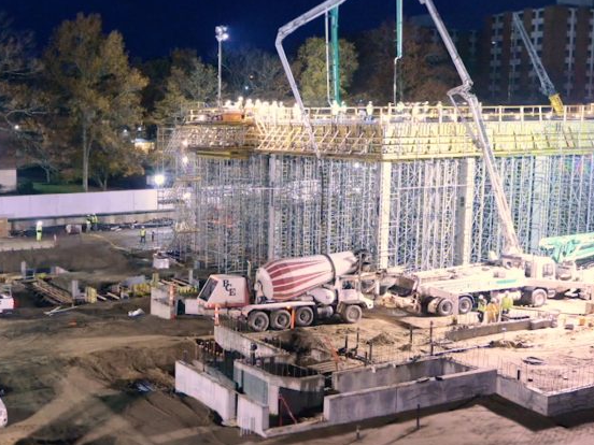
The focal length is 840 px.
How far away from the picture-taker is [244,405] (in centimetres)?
2049

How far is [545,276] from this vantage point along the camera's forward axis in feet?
109

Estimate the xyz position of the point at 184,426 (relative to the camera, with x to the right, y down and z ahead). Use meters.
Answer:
(-2.76, 5.01, 20.43)

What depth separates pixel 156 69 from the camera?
70.7 meters

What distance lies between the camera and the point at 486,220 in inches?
1475

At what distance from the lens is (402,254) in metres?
35.0

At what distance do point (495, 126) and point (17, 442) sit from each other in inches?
989

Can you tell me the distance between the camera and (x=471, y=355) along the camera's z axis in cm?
2563

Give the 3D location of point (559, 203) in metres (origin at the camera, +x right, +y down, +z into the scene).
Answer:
(11.97, -0.86, 40.08)

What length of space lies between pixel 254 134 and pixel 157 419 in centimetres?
2095

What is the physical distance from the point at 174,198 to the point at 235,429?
2488 cm

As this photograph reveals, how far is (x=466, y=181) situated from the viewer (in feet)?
118

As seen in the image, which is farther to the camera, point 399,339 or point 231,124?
point 231,124

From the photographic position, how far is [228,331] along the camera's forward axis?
2698 cm

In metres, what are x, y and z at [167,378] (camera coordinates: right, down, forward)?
(-3.81, 4.61, 24.45)

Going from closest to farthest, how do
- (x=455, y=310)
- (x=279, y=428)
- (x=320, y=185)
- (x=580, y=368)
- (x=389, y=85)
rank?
(x=279, y=428)
(x=580, y=368)
(x=455, y=310)
(x=320, y=185)
(x=389, y=85)

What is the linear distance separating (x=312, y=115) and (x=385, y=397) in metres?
22.7

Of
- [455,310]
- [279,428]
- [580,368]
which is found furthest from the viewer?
[455,310]

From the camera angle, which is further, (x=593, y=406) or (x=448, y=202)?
(x=448, y=202)

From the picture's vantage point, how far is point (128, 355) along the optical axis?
83.8ft

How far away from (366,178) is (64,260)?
1661 cm

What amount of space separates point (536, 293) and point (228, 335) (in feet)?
40.0

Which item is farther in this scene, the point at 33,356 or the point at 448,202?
the point at 448,202
